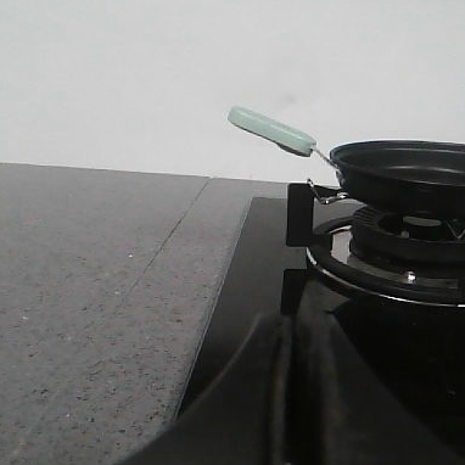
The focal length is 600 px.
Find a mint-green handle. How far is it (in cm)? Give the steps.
Position in the image: (285, 136)
Endpoints: (229, 113), (315, 150)
Span in the image = √((315 − 229)² + (150 − 113)²) = 94 px
True span ≈ 6.0 cm
Distance = focal length × true span ÷ span in the image = 600 × 6.0 ÷ 94 = 38.3 cm
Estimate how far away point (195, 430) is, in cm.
7.5
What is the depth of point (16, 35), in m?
0.697
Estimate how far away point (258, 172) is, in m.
0.748
